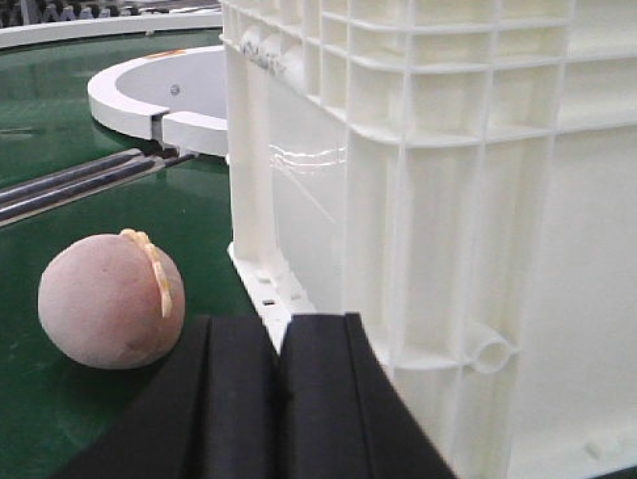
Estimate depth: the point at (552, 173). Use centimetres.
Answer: about 24.1 cm
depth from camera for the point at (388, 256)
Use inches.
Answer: about 9.5 in
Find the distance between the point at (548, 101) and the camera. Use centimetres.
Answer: about 22.4 cm
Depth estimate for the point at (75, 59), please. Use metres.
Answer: about 1.280 m
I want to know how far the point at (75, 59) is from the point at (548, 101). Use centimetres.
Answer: about 124.4 cm
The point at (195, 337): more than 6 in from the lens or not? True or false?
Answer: false
